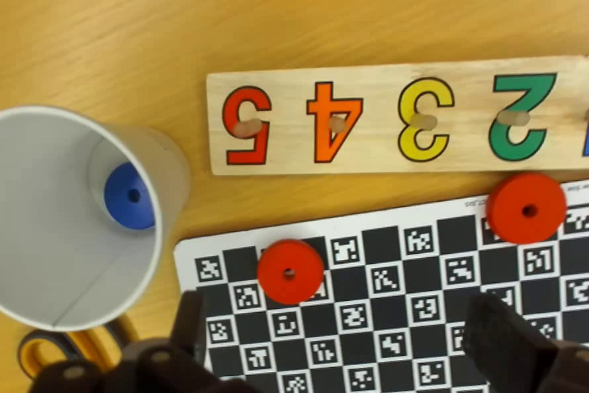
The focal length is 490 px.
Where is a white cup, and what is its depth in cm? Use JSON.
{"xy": [47, 257], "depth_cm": 22.1}
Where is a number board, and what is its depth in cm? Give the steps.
Pixel: (550, 88)
Edges: (432, 63), (438, 170)
Span in the image = √((438 - 432)² + (170 - 63)²) = 107 px
True span ≈ 5.3 cm
Depth = focal length · true span / span in the image = 490 · 5.3 / 107 = 24.3 cm
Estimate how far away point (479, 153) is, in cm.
24.6
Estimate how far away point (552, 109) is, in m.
0.236
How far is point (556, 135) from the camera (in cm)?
23.9
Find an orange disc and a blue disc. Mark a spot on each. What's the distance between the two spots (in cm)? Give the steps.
Orange disc: at (292, 262), depth ≈ 27.0 cm
Blue disc: at (127, 194), depth ≈ 27.2 cm
Offset in the image plane ≈ 10.0 cm
Depth offset = 27.2 - 27.0 = 0.2 cm
Straight-line distance = √(offset in the image plane² + depth offset²) = √(10.0² + 0.2²) = 10.0 cm
